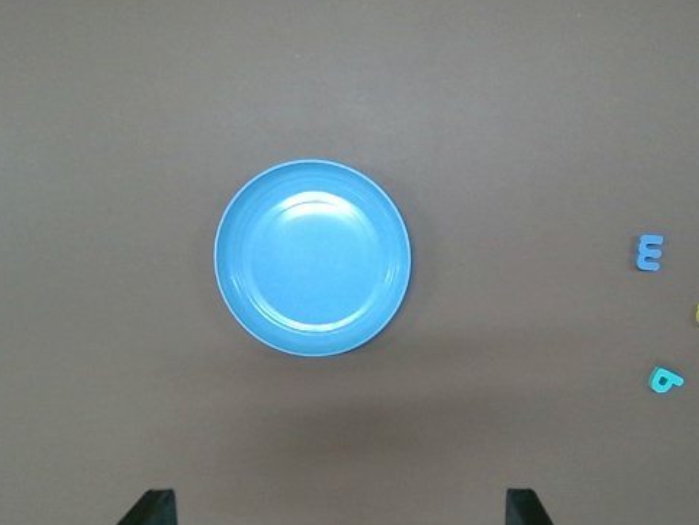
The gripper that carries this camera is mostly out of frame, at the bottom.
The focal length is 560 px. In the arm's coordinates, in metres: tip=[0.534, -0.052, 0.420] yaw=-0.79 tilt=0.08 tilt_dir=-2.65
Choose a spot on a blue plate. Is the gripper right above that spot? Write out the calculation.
Blue plate: at (313, 251)
Going straight down, the gripper lands at: (376, 285)
Offset right in the picture: about -0.065 m
Offset up in the picture: about 0.036 m
Picture right, in the arm's axes = (cos(yaw), sin(yaw)) = (cos(-0.79), sin(-0.79)) = (0.704, -0.710)
Picture up, in the arm's axes = (-sin(yaw), cos(yaw)) = (0.710, 0.704)
Move = offset right * picture right + offset up * picture up = -0.065 * (0.704, -0.710) + 0.036 * (0.710, 0.704) = (-0.020, 0.071) m
Target = tip + move = (0.534, -0.052) + (-0.020, 0.071) = (0.514, 0.019) m
Length of the move = sqrt((-0.020)^2 + 0.071^2) = 0.074 m
Lined up (within 0.02 m)? 0.074 >= 0.02, so no
